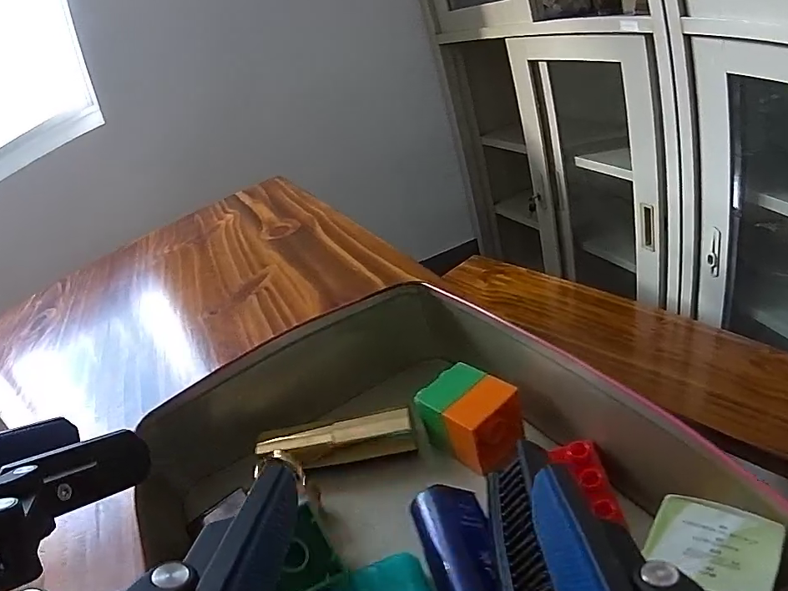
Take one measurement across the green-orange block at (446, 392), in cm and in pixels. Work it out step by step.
Real span ≈ 3.7 cm
Edges: (427, 433), (460, 363)
Apparent span = √((460 − 427)² + (433 − 363)²) = 77 px
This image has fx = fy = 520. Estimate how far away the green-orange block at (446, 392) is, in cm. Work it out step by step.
Distance = focal length × real span / apparent span = 520 × 3.7 / 77 = 25.0 cm
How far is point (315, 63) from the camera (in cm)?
125.2
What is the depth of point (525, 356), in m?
0.230
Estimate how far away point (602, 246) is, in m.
1.272
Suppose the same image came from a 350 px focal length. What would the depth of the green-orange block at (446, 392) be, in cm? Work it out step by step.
Distance = focal length × real span / apparent span = 350 × 3.7 / 77 = 16.8 cm
